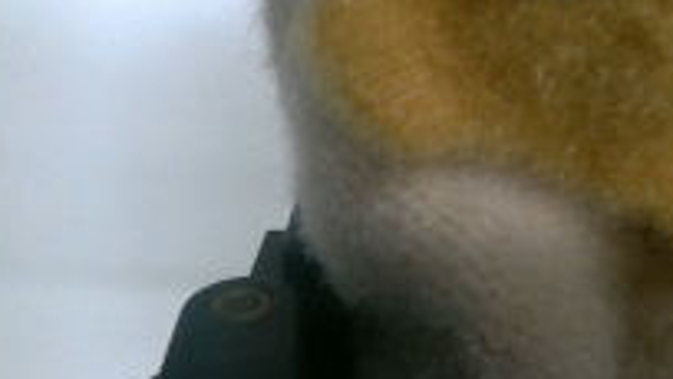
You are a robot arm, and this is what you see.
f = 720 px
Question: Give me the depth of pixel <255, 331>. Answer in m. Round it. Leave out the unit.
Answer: 0.07

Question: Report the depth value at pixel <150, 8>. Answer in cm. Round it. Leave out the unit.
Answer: 23

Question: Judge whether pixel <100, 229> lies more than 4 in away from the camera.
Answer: yes

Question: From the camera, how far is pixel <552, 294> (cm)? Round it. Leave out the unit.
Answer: 6

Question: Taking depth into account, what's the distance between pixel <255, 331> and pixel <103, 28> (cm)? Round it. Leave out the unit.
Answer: 18

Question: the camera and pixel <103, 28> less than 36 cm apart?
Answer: yes

